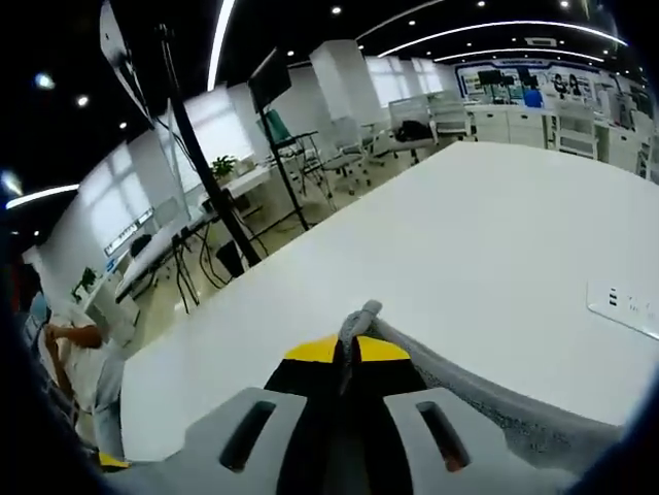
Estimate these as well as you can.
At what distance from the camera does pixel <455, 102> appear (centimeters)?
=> 180.2 cm.
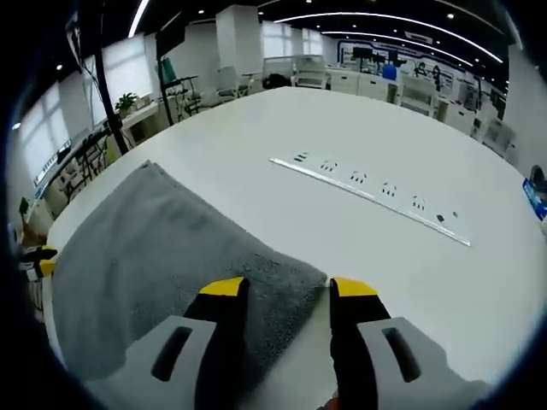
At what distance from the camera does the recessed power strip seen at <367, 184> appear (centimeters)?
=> 20.1 cm.
